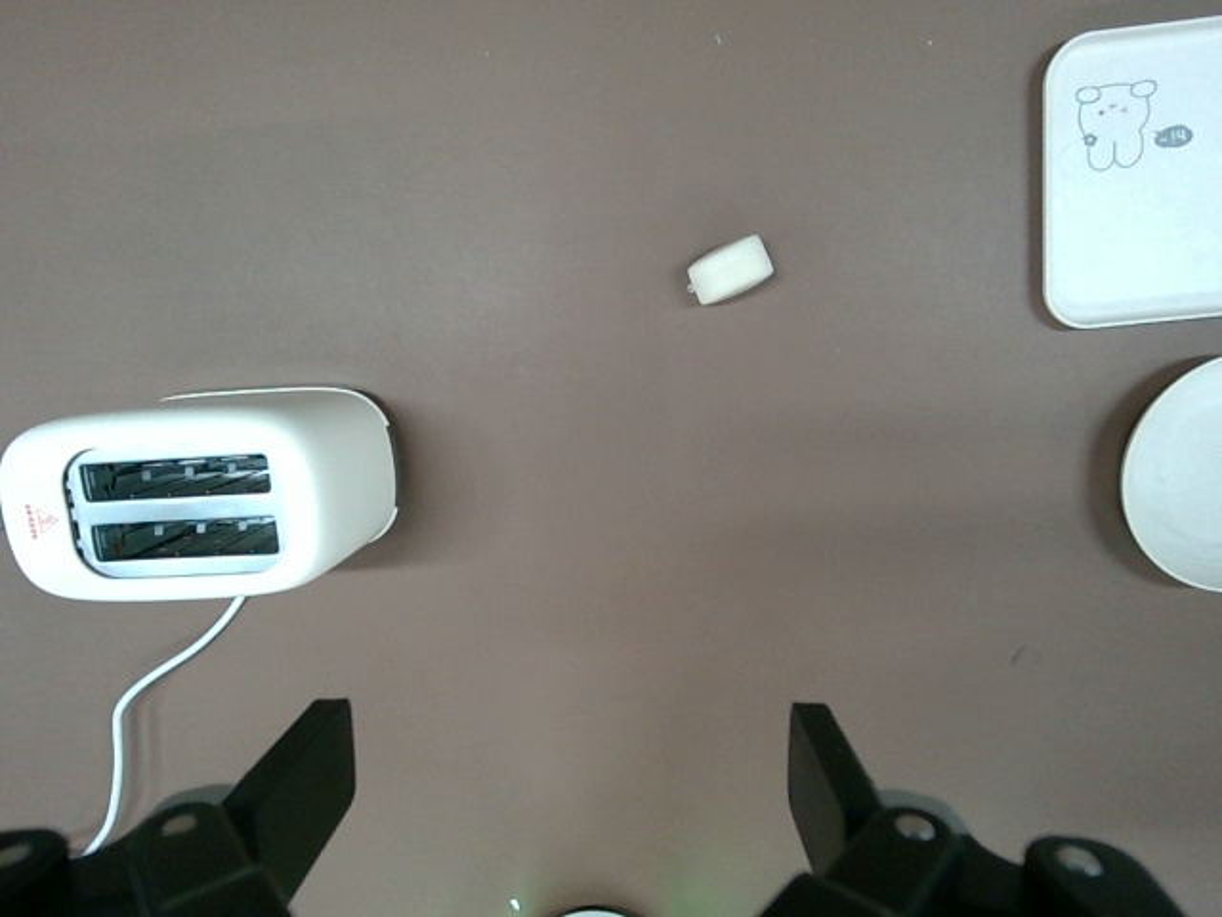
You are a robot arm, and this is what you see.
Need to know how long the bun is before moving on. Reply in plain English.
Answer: The length of the bun is about 6.8 centimeters.
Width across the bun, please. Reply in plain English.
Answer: Measured across, the bun comes to 4.0 centimeters.
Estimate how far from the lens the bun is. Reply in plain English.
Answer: The image puts the bun at a depth of 57.2 centimeters.
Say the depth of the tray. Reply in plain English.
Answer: The tray appears at a camera distance of 58.0 centimeters.
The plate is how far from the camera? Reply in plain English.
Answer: The image puts the plate at a depth of 61.1 centimeters.
